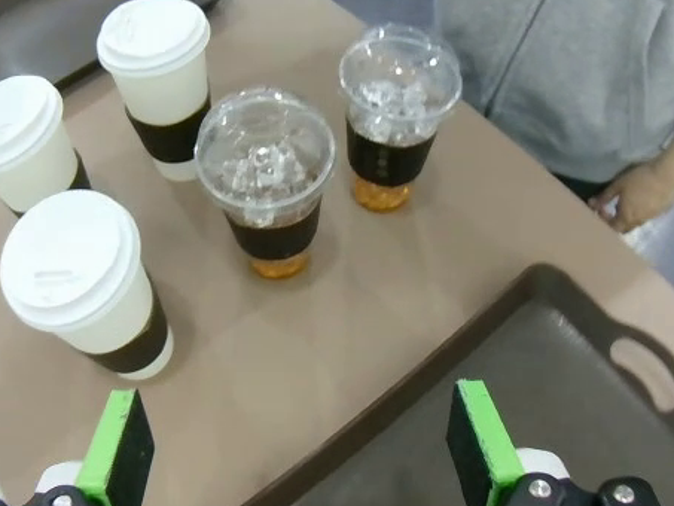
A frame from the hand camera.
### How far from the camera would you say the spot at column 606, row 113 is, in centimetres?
Around 52.9 cm.

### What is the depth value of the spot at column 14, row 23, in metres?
Depth: 0.619 m.

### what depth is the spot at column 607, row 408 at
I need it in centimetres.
It's 40.8 cm away.

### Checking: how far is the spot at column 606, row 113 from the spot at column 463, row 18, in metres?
That's roughly 0.196 m.

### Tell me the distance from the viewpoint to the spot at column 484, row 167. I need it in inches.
Close to 20.7 in.

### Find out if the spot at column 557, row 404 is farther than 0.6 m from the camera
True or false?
false

